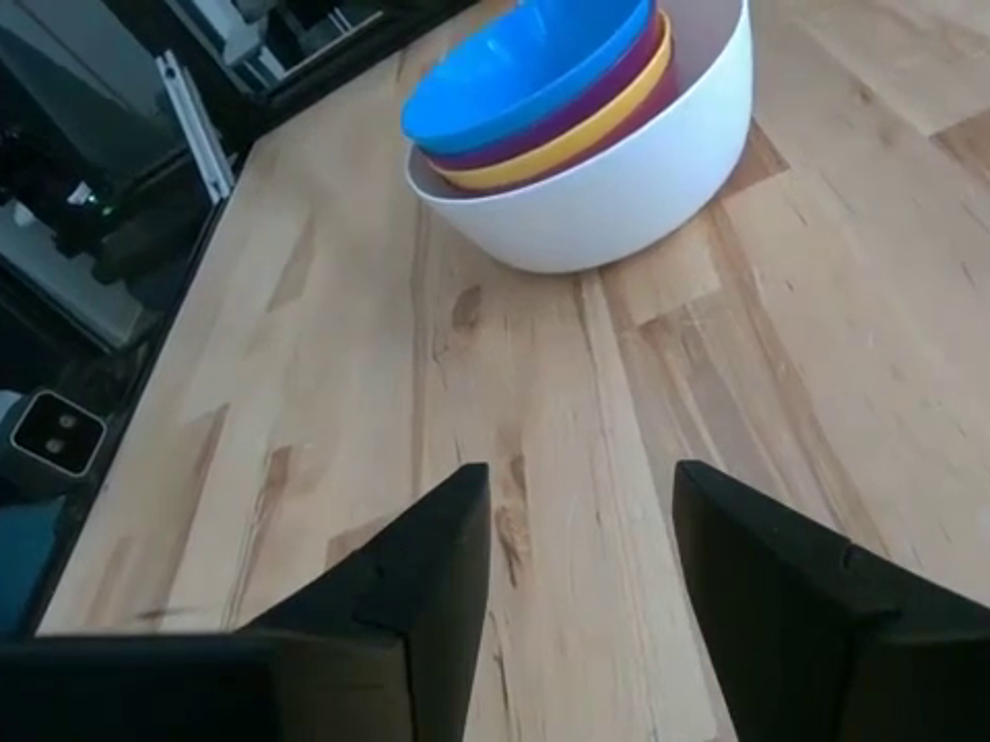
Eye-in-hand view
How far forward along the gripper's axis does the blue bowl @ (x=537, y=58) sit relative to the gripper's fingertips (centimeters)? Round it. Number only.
26
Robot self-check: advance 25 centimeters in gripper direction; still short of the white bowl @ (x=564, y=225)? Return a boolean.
False
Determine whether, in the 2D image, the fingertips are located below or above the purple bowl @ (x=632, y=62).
Below
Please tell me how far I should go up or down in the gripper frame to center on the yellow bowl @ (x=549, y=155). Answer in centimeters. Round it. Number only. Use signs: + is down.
-4
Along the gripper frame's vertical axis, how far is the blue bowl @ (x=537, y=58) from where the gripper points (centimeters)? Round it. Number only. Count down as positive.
-8
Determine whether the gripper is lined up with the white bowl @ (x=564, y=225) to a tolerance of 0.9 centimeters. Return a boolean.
False
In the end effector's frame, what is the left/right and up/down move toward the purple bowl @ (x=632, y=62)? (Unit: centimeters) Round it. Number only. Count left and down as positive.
(-3, -8)
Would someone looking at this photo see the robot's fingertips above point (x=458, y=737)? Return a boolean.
True
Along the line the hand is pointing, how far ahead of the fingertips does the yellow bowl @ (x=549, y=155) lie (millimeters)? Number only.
159
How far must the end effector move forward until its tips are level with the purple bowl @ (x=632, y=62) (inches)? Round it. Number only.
7
